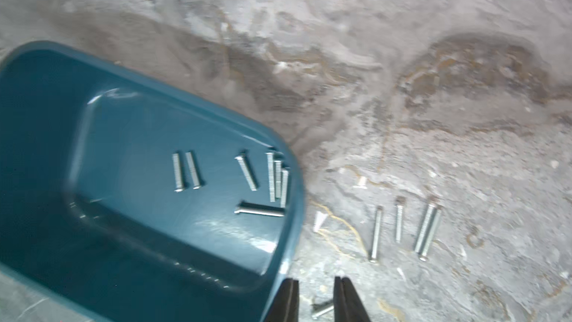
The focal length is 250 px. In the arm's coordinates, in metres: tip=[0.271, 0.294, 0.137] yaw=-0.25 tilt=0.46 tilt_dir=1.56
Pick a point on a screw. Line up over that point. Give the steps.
Screw: at (242, 155)
Where the gripper would land: (338, 208)
Offset right in the picture ≈ -0.085 m
Offset up in the picture ≈ 0.043 m
Picture right, in the arm's axes = (cos(yaw), sin(yaw)) = (cos(-0.25), sin(-0.25)) = (0.969, -0.247)
Picture up, in the arm's axes = (-sin(yaw), cos(yaw)) = (0.247, 0.969)
Move = offset right × picture right + offset up × picture up = -0.085 × (0.969, -0.247) + 0.043 × (0.247, 0.969) = (-0.072, 0.063) m
New position = tip + move = (0.271, 0.294) + (-0.072, 0.063) = (0.199, 0.357) m
Distance to move = √((-0.072)² + 0.063²) = 0.096 m
Already lined up (within 0.02 m)? 0.096 ≥ 0.02, so no
